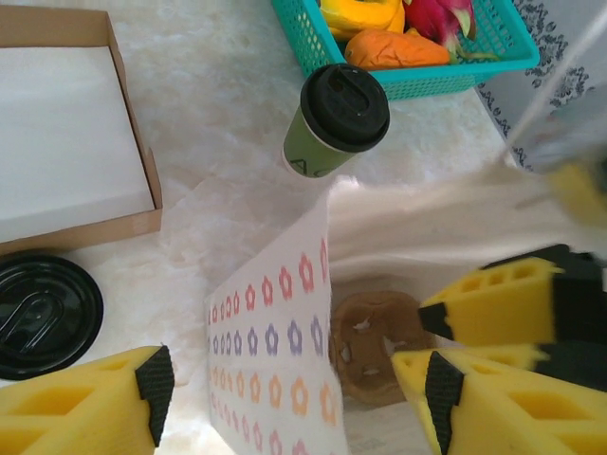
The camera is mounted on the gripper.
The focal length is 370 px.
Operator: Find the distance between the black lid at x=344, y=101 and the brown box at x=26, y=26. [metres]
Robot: Around 0.300 metres.
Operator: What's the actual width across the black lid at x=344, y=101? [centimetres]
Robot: roughly 8.5 centimetres
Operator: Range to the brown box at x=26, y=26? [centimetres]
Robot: 33.9 centimetres or so.
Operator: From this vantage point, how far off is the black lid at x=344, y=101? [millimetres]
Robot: Depth: 329 millimetres.
